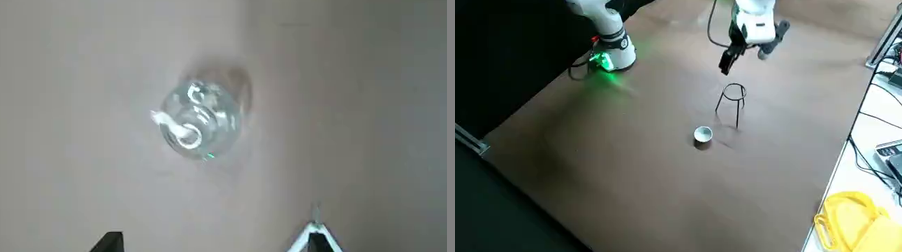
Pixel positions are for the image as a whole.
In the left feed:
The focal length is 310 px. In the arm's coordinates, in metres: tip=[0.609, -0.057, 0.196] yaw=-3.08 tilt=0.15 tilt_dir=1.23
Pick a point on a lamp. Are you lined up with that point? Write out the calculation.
Lamp: pixel (199, 119)
Spot straight below the gripper: (240, 134)
Offset right in the image ≈ -0.033 m
Offset up in the image ≈ 0.029 m
Image right, in the arm's axes = (cos(yaw), sin(yaw)) = (cos(-3.08), sin(-3.08)) = (-0.998, -0.062)
Image up, in the arm's axes = (-sin(yaw), cos(yaw)) = (0.062, -0.998)
Move = offset right × image right + offset up × image up = -0.033 × (-0.998, -0.062) + 0.029 × (0.062, -0.998) = (0.035, -0.027) m
Goal = tip + move = (0.609, -0.057) + (0.035, -0.027) = (0.644, -0.084) m
Length of the move = √(0.035² + (-0.027)²) = 0.044 m
Lined up (within 0.02 m)? 0.044 ≥ 0.02, so no
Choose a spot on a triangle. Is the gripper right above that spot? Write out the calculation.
Triangle: pixel (297, 245)
Spot straight below the gripper: (240, 134)
Offset right in the image ≈ 0.070 m
Offset up in the image ≈ -0.141 m
Image right, in the arm's axes = (cos(yaw), sin(yaw)) = (cos(-3.08), sin(-3.08)) = (-0.998, -0.062)
Image up, in the arm's axes = (-sin(yaw), cos(yaw)) = (0.062, -0.998)
Move = offset right × image right + offset up × image up = 0.070 × (-0.998, -0.062) + (-0.141) × (0.062, -0.998) = (-0.079, 0.136) m
Goal = tip + move = (0.609, -0.057) + (-0.079, 0.136) = (0.530, 0.079) m
Length of the move = √((-0.079)² + 0.136²) = 0.157 m
Lined up (within 0.02 m)? 0.157 ≥ 0.02, so no
